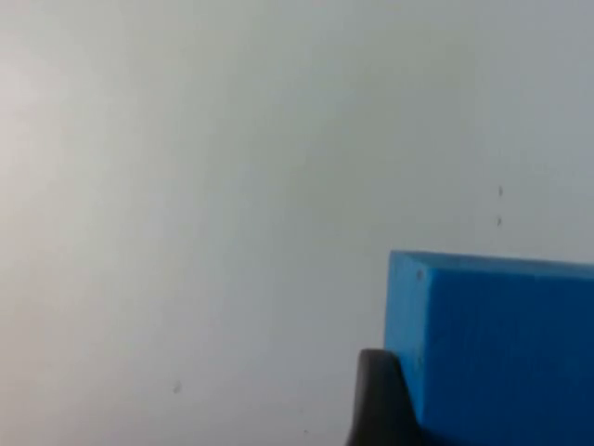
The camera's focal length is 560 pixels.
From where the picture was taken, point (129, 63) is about 0.27m away.
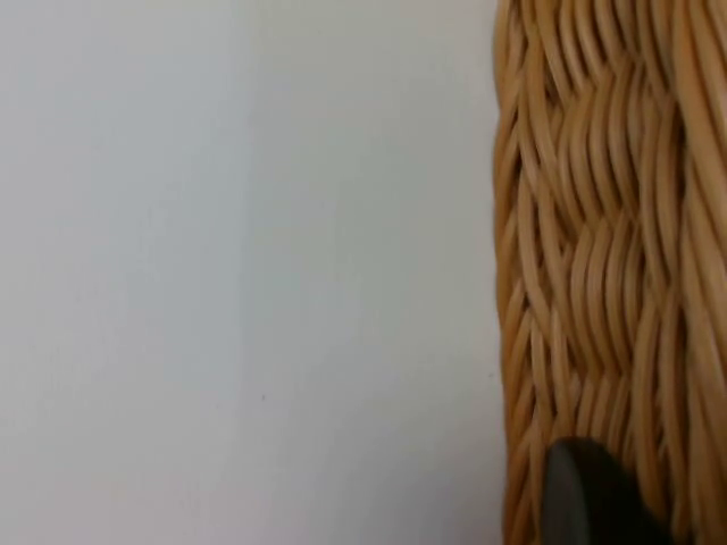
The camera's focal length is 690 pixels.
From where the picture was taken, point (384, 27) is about 0.14m away.
